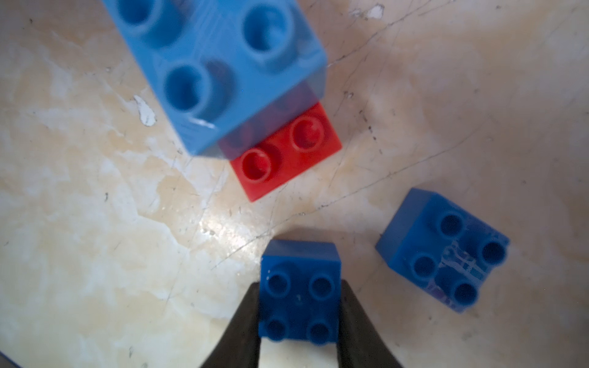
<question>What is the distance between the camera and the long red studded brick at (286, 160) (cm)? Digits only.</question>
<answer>6.8</answer>
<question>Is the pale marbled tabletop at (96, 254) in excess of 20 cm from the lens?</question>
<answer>no</answer>
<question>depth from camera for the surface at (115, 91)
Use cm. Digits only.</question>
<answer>10.6</answer>
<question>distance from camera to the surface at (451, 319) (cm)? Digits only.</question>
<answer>9.5</answer>
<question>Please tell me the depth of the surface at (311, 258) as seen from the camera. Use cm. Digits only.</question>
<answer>8.0</answer>
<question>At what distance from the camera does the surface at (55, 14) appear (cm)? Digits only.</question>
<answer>10.7</answer>
